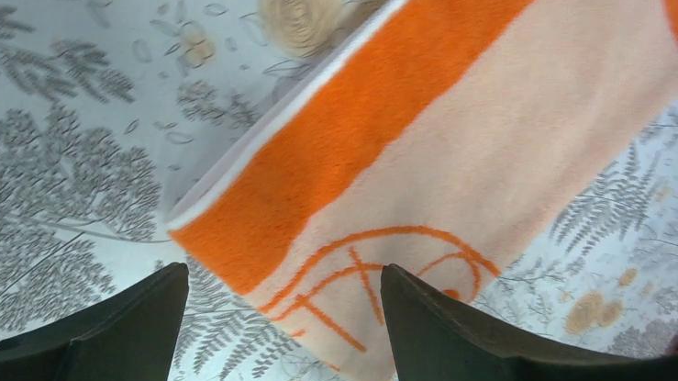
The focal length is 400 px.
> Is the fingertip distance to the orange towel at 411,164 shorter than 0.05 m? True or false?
False
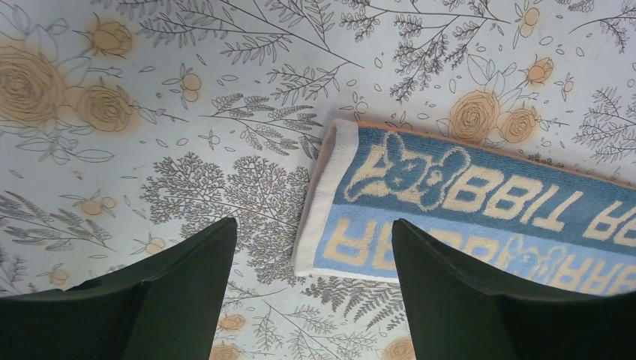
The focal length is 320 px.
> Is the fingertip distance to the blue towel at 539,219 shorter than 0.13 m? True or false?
False
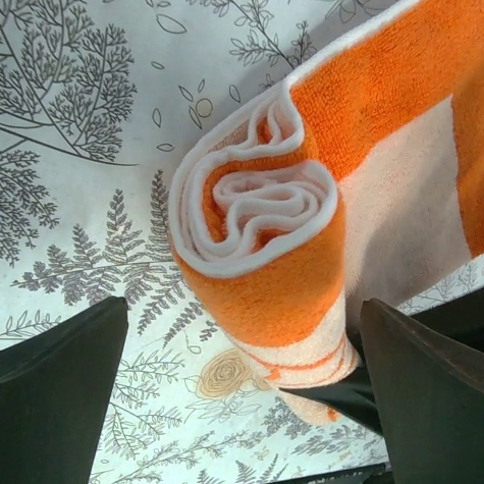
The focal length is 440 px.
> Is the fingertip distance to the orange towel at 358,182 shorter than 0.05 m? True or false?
False
